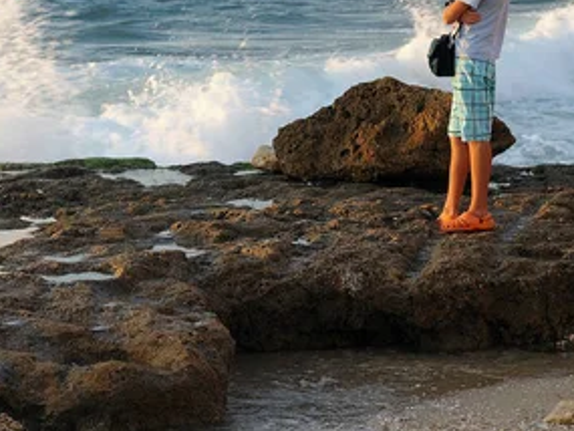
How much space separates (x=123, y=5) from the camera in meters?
24.2

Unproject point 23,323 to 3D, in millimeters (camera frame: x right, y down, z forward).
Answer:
(-1031, 423, 5209)

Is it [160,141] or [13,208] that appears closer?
[13,208]

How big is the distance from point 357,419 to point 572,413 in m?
0.77

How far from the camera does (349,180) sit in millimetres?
8266

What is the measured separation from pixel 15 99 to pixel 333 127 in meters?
4.83

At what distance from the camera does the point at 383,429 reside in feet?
15.9

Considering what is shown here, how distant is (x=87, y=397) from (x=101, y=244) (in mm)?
1813

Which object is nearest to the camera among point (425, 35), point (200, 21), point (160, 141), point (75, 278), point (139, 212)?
point (75, 278)

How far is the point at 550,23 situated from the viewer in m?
20.6

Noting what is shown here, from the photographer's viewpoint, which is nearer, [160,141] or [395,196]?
[395,196]

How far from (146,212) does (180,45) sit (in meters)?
11.9

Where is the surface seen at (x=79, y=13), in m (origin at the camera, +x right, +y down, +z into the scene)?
(-3.57, -3.49, 22.87)

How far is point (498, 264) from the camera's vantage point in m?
6.20

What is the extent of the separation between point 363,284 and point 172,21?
16.8m

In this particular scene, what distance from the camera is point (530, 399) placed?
5.17m

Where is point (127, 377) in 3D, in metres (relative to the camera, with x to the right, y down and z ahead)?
(-0.57, 0.59, 4.84)

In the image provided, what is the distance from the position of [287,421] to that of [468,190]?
3405 mm

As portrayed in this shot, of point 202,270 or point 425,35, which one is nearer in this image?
point 202,270

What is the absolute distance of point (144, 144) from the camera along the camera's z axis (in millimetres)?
11271

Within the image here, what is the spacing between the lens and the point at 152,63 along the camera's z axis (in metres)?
16.3

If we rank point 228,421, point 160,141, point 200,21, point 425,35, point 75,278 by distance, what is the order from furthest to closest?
1. point 200,21
2. point 425,35
3. point 160,141
4. point 75,278
5. point 228,421

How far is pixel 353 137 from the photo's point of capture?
8.22 m
